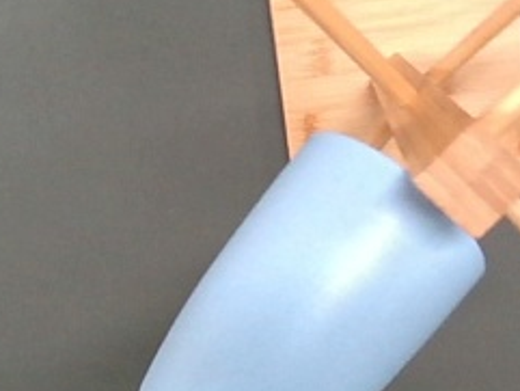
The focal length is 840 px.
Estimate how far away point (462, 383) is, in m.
0.619
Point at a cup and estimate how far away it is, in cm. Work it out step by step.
Pixel: (344, 268)
Opposite edges: (224, 248), (385, 385)
Size in the image = √((385 - 224)² + (385 - 248)²) = 211 px
True size ≈ 6.8 cm
Depth = focal length · true size / size in the image = 840 · 6.8 / 211 = 27.1 cm
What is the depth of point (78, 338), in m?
0.614
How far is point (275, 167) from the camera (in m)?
0.581
